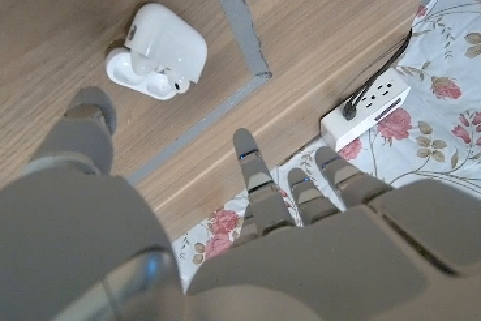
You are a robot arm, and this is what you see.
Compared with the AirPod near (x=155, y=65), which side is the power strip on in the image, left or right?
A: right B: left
A

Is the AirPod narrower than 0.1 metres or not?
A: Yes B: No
A

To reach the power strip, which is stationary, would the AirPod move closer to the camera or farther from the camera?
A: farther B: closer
A

